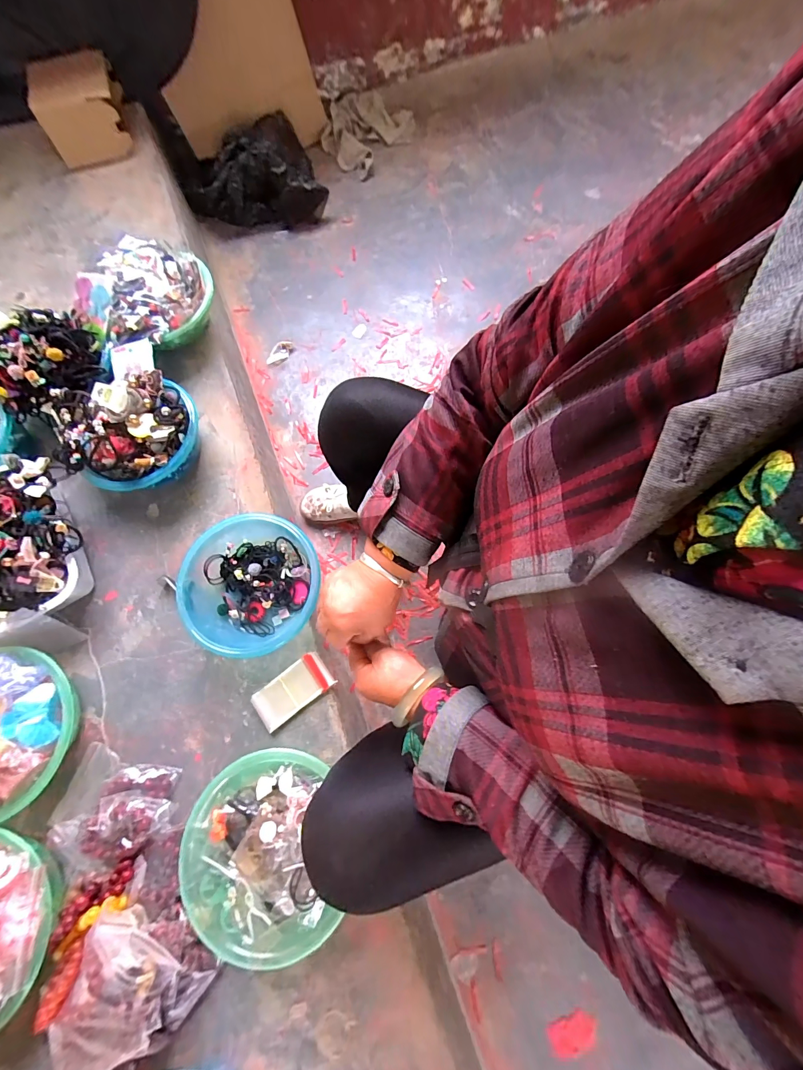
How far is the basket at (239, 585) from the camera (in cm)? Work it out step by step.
Endpoints: (175, 583), (321, 583)
Actual span ≈ 24.7 cm
Span in the image = 321 − 175 = 146 px
Focal length ≈ 360 px
Distance = focal length × actual span ÷ span in the image = 360 × 24.7 ÷ 146 = 60.9 cm
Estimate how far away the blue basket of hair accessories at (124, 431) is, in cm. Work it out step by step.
Endpoints: (53, 429), (198, 429)
Actual span ≈ 26.6 cm
Span in the image = 198 − 53 = 145 px
Distance = focal length × actual span ÷ span in the image = 360 × 26.6 ÷ 145 = 66.0 cm
